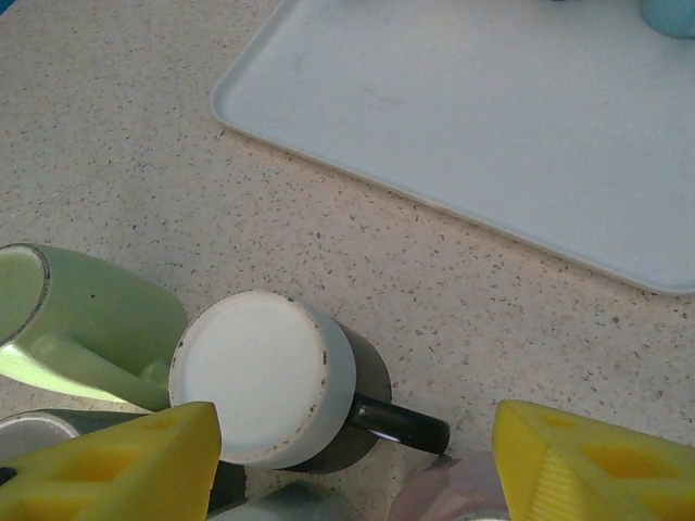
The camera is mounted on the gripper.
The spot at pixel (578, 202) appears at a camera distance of 26.5 cm.
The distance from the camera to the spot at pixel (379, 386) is 23.4 cm.
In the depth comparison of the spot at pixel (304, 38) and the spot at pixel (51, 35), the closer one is the spot at pixel (304, 38).
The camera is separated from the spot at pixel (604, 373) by 22.8 cm.
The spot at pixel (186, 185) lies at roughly 34.2 cm from the camera.
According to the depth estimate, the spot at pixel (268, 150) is 33.8 cm from the camera.
